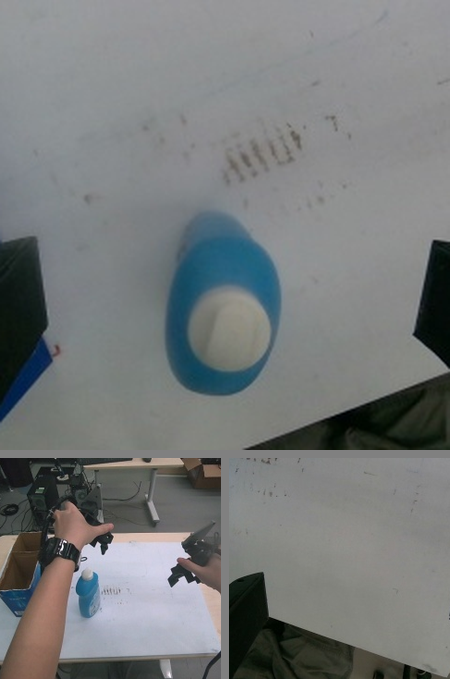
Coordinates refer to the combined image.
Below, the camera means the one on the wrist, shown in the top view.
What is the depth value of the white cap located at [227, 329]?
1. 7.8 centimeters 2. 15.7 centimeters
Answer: 2. 15.7 centimeters
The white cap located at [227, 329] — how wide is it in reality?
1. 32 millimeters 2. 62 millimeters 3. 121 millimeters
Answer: 1. 32 millimeters
